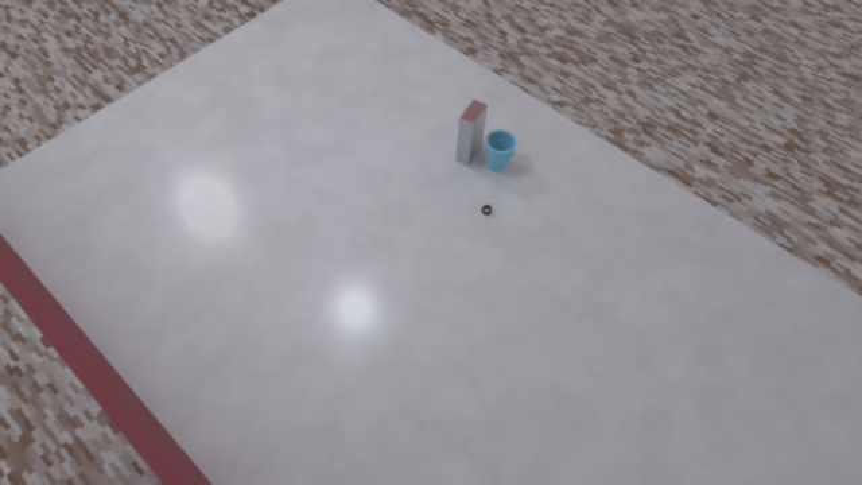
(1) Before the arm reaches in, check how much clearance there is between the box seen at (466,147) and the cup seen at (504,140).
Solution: around 1.5 centimetres
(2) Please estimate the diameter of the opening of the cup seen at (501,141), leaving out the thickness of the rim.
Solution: around 4.4 centimetres
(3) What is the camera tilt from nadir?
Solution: around 31°
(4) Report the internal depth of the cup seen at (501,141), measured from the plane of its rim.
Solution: around 6.1 centimetres
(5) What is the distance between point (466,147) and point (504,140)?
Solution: around 6.9 centimetres
